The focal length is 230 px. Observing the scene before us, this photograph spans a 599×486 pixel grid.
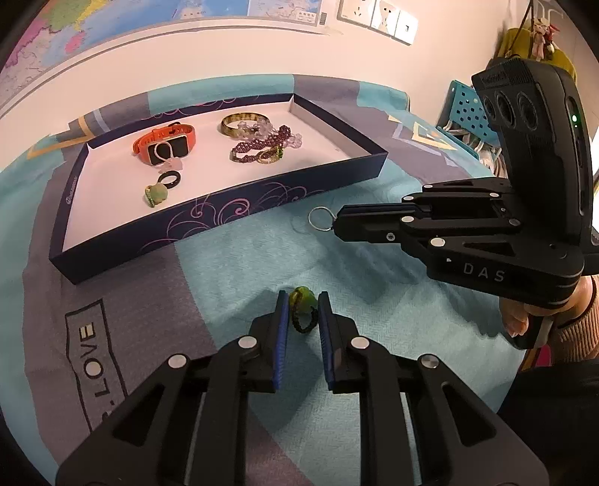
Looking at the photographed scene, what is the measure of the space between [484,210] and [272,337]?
14.5 centimetres

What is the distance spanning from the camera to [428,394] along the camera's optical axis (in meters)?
0.049

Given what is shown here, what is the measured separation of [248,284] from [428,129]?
0.487 m

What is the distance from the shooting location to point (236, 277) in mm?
134

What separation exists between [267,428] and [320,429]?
2.6cm

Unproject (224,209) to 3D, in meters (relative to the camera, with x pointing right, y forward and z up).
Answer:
(-0.051, 0.146, 0.021)

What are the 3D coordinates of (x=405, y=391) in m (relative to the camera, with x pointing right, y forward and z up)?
(0.038, 0.064, -0.055)

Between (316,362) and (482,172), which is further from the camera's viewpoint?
(482,172)

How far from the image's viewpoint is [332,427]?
3.43 inches

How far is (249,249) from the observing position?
0.487 feet

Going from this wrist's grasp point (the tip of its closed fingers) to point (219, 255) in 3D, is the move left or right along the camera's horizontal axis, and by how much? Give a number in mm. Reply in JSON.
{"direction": "left", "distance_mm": 52}

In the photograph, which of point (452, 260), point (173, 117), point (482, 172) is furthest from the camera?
point (482, 172)

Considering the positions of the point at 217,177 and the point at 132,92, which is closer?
the point at 217,177

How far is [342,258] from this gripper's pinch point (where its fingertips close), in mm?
44

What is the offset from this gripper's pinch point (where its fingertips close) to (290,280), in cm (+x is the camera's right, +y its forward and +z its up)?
(-0.6, 0.9, 1.1)

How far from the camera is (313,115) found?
275 mm

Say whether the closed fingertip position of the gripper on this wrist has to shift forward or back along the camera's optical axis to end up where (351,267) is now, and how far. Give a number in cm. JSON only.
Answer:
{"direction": "forward", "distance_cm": 2.2}

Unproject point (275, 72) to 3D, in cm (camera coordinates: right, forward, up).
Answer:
(-4.7, 33.2, 30.5)

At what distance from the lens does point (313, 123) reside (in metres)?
0.279

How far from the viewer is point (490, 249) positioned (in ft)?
0.258

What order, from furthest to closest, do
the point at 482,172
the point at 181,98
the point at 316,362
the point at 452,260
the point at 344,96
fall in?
the point at 344,96 → the point at 482,172 → the point at 181,98 → the point at 316,362 → the point at 452,260

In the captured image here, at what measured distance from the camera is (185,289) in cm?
12.3

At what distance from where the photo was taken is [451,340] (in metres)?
0.124

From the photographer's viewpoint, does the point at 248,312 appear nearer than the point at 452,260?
No

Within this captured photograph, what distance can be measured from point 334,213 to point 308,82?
331 mm

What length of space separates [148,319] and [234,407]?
0.090 metres

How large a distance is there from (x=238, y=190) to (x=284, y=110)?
22.9 cm
